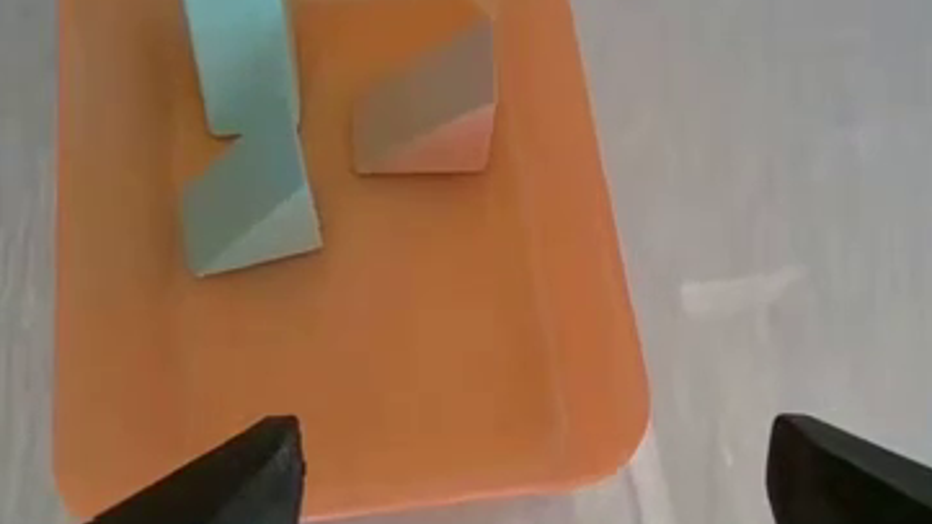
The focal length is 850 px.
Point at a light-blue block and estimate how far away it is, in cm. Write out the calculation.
Position in the image: (241, 40)
Endpoints: (193, 41), (287, 22)
Span in pixels = sqrt((287 - 193)^2 + (41 - 22)^2) = 96 px
Real span ≈ 2.8 cm
Distance = focal length * real span / span in pixels = 850 * 2.8 / 96 = 24.8 cm
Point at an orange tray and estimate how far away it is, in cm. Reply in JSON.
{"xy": [437, 336], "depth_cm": 25.2}
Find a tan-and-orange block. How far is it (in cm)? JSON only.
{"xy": [427, 114], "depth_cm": 24.5}
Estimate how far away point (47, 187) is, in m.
0.266
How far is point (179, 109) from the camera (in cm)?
26.9
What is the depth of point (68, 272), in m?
0.183
